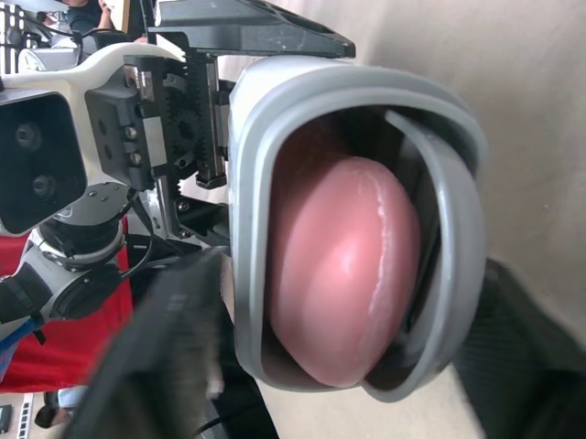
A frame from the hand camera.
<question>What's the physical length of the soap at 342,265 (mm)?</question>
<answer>I'd guess 44 mm.</answer>
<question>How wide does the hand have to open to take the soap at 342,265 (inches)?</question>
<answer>Approximately 1.0 in.</answer>
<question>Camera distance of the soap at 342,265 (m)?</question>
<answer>Close to 0.061 m.</answer>
